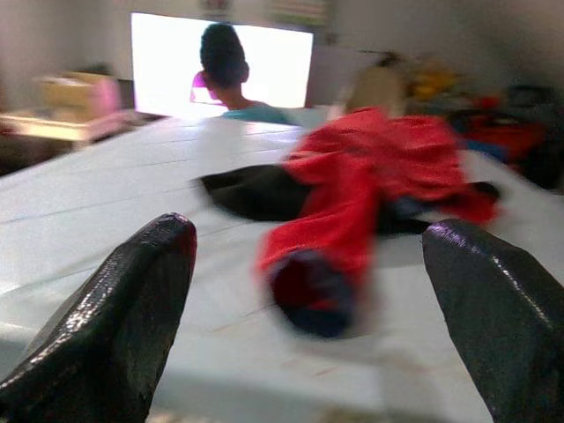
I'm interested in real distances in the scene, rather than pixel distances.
Measured point to point, pixel (263,241) and pixel (152,332) are 225 mm apart.
The scene depth at pixel (342,189) is 338 mm.
Checking pixel (152,332) against pixel (331,181), the one with less depth is pixel (152,332).
The camera sees pixel (215,246) at a depth of 297 mm.
